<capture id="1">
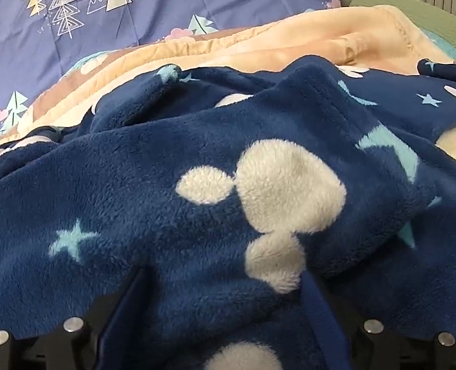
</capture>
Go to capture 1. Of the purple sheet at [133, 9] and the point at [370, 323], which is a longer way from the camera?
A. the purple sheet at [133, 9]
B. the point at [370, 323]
A.
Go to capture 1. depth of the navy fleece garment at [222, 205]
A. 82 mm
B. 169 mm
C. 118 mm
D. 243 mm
C.
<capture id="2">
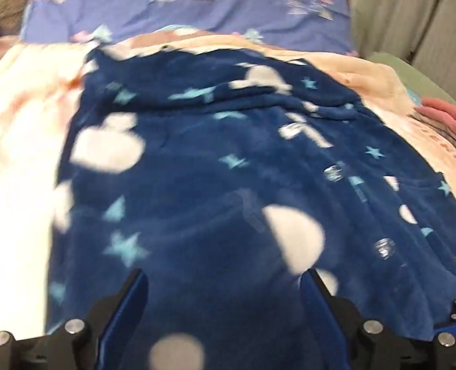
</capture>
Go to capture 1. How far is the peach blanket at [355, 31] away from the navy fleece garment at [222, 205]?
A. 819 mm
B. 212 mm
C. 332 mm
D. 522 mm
D.
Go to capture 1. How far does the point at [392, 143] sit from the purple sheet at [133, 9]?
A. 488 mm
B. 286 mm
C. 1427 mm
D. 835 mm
D.
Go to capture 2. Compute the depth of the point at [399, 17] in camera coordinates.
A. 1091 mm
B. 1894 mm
A.
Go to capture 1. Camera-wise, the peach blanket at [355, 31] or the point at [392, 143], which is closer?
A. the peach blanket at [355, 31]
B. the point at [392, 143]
B.
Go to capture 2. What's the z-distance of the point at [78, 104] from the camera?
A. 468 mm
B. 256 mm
B.
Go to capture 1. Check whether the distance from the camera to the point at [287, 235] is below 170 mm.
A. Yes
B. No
A.
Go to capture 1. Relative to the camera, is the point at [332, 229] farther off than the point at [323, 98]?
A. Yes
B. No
B.
